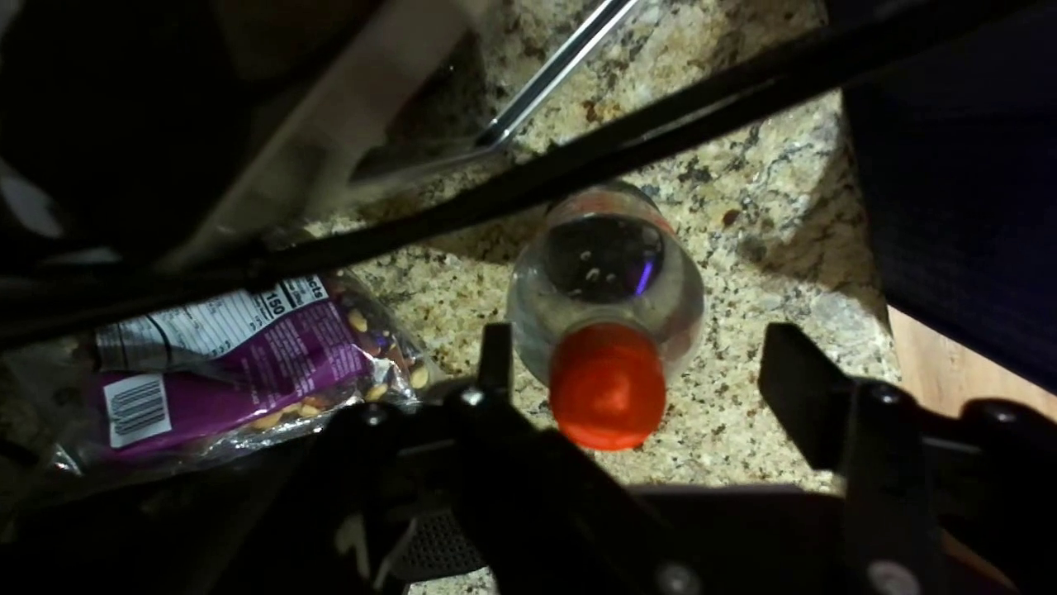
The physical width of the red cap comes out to 28 mm.
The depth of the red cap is 143 mm.
